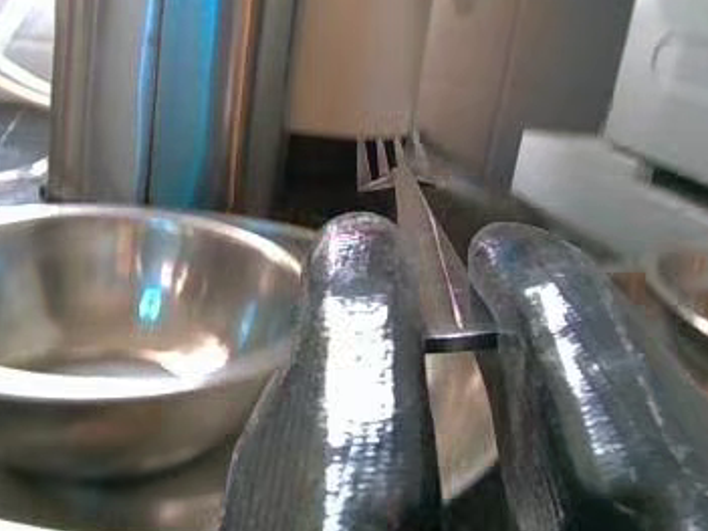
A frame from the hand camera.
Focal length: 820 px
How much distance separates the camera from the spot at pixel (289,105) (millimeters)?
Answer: Approximately 392 mm.
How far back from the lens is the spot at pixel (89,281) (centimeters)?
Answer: Close to 27.1 cm.
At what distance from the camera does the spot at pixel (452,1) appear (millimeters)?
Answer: Roughly 501 mm from the viewpoint.
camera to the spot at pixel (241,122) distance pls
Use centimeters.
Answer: About 37.2 cm from the camera.
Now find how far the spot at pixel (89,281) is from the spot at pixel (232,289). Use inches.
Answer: It comes to 1.9 in.
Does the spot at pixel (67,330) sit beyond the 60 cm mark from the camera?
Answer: no
